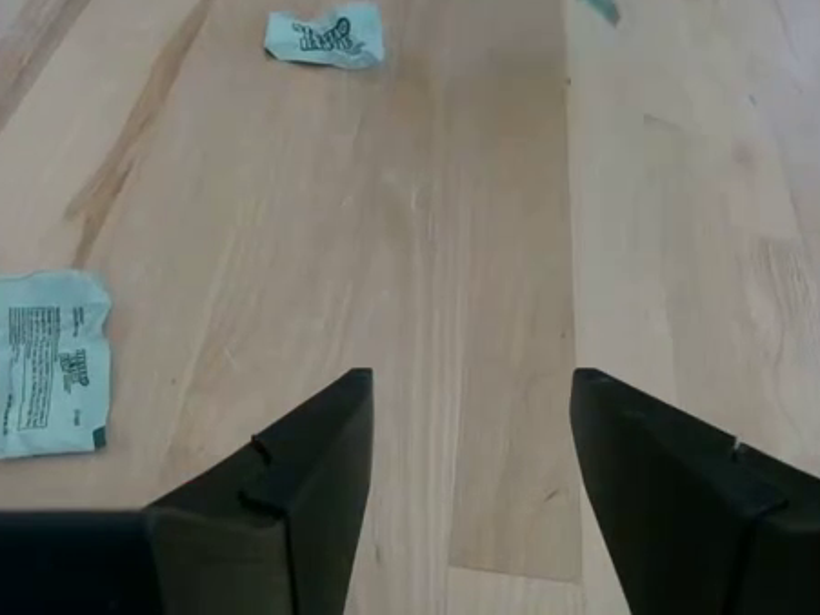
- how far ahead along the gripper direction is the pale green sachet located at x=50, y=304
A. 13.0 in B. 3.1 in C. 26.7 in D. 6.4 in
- B
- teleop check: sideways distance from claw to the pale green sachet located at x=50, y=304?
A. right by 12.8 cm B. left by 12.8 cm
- B
